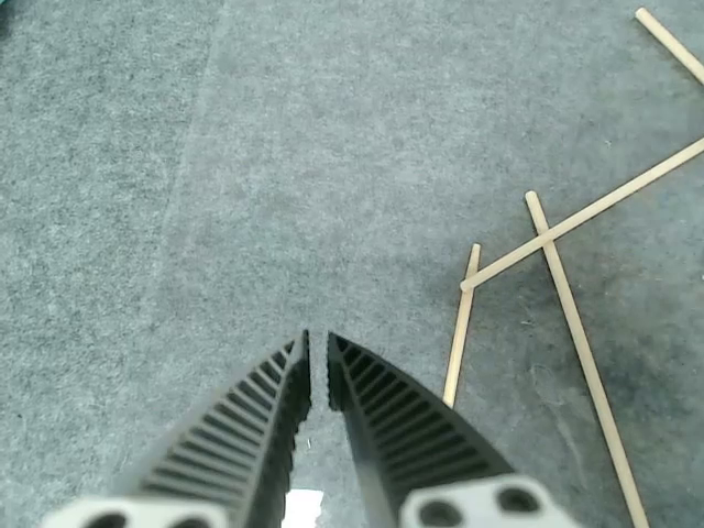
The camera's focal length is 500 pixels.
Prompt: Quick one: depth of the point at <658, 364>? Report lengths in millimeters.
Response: Roughly 241 mm.

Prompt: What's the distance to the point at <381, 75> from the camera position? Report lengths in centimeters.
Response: Roughly 28.6 cm.

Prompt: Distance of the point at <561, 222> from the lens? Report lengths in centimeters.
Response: Roughly 25.9 cm.

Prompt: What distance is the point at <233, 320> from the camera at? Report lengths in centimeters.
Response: Roughly 26.4 cm.

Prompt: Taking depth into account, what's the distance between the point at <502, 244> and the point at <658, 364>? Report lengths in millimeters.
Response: Roughly 93 mm.

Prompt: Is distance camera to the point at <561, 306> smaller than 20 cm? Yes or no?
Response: No.

